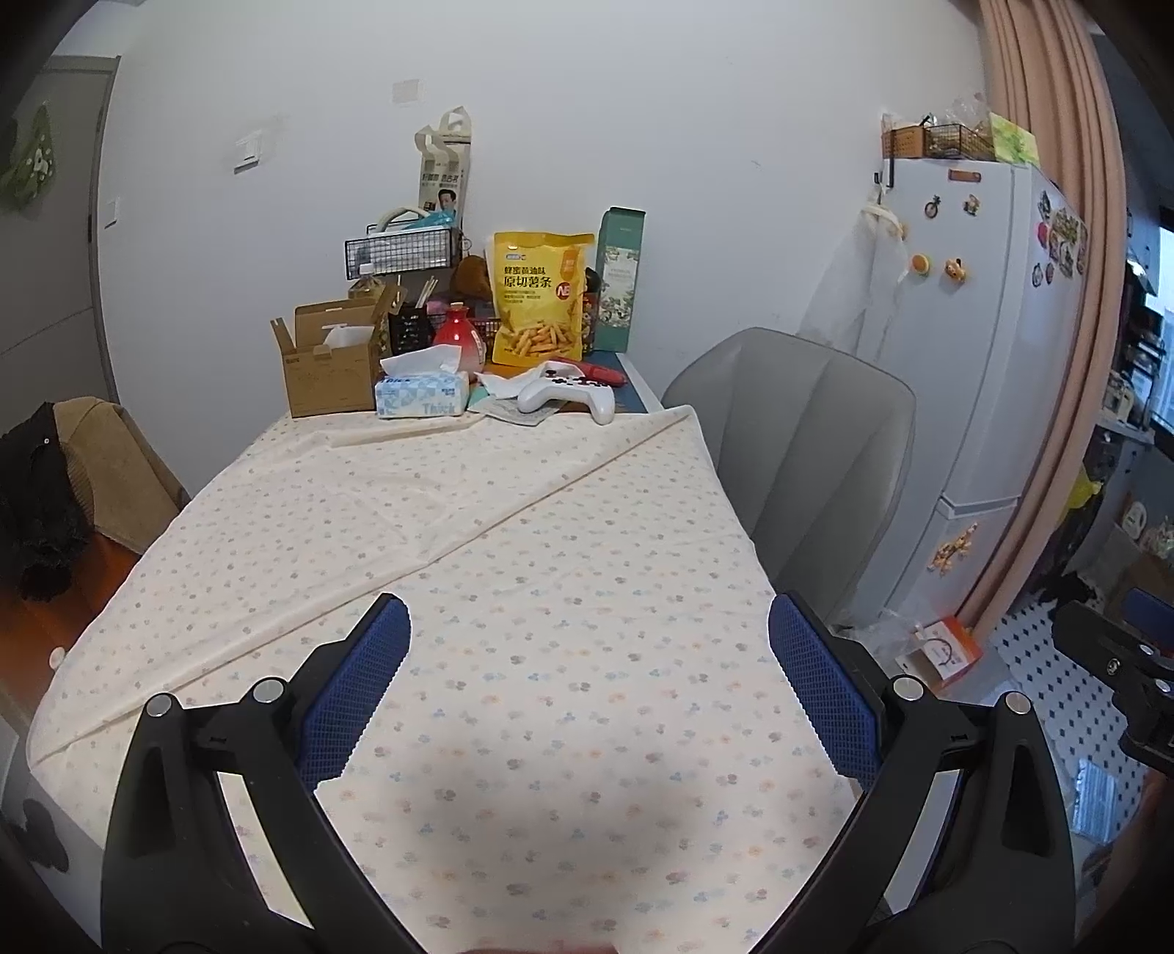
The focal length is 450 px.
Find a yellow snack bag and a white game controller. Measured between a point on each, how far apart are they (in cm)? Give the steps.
Yellow snack bag: pixel (540, 279), depth ~ 85.1 cm
White game controller: pixel (596, 395), depth ~ 69.1 cm
Offset across the image ~ 28.9 cm
Depth offset = 85.1 - 69.1 = 16.0 cm
Straight-line distance = sqrt(offset across the image**2 + depth offset**2) = sqrt(28.9**2 + 16.0**2) = 33.0 cm
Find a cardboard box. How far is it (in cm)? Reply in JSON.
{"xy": [323, 379], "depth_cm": 63.9}
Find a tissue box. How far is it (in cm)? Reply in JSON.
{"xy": [438, 392], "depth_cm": 64.6}
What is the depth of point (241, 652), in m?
0.27
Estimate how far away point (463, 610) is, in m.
0.35
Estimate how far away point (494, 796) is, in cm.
22.0
